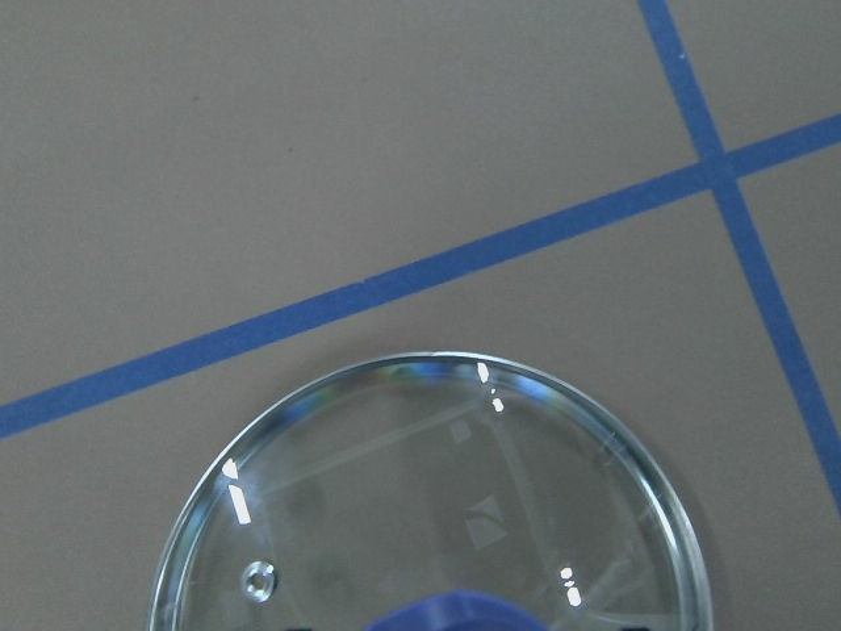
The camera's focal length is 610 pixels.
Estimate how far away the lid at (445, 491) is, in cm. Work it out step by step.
Real size ≈ 15.9 cm
Edges: (193, 491), (673, 491)
Apparent size = 673 - 193 = 480 px
Depth = focal length · real size / apparent size = 610 · 15.9 / 480 = 20.2 cm
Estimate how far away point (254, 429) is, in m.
0.202
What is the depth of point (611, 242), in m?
0.215
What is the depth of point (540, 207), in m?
0.214
